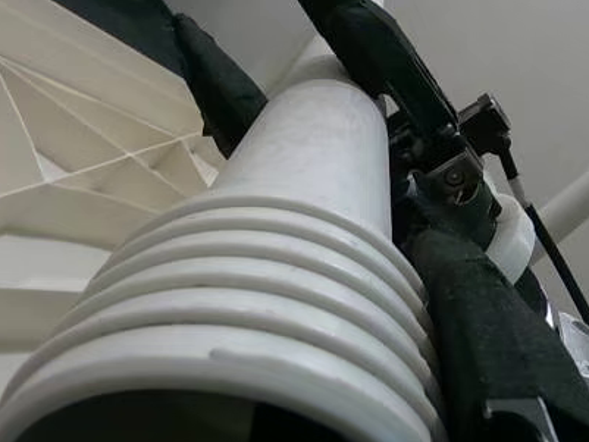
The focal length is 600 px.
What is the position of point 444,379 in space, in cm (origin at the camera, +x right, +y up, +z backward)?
(1.6, -1.7, -6.2)

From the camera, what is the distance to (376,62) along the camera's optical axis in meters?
0.159

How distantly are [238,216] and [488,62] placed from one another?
708 mm

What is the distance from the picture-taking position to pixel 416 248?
3.64 inches

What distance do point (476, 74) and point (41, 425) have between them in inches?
28.21

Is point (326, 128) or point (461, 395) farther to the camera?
point (326, 128)

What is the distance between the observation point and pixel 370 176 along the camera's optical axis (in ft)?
0.326

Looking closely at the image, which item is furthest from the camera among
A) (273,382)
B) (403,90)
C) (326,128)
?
(403,90)

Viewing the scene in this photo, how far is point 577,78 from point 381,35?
0.603m

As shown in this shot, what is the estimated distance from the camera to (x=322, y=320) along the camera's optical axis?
0.187 feet

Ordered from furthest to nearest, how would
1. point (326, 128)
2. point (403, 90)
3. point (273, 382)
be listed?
1. point (403, 90)
2. point (326, 128)
3. point (273, 382)

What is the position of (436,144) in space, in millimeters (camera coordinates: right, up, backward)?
(42, 22, -169)

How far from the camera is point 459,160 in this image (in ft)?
0.559

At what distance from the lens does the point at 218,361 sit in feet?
0.173

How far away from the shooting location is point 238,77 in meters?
0.168

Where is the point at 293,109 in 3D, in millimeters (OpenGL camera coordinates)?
(0, 22, -118)

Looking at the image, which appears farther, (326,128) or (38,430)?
(326,128)

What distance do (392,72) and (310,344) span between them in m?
0.119

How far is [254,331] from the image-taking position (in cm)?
5.6

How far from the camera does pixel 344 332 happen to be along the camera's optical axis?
0.186 feet

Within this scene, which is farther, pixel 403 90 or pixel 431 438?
pixel 403 90
